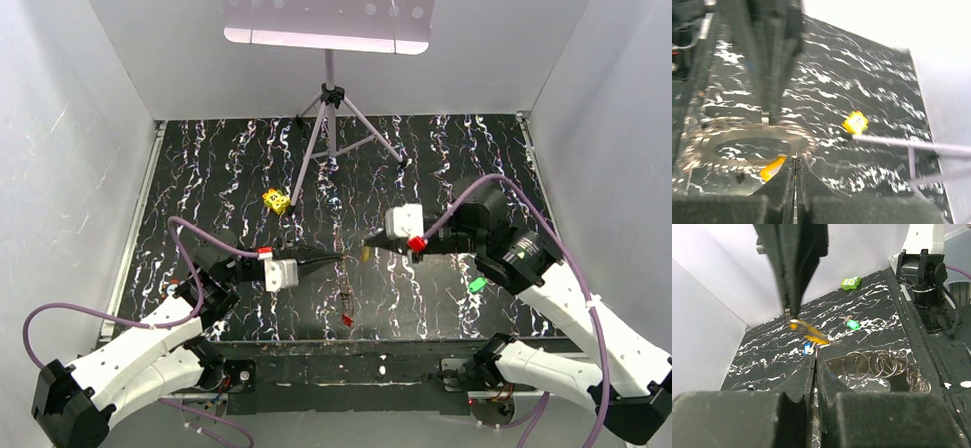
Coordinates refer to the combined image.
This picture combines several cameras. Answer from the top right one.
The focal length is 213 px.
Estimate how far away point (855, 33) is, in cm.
75.0
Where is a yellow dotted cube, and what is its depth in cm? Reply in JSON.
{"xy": [856, 122], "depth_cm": 57.0}
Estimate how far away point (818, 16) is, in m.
0.706
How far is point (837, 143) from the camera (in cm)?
54.3
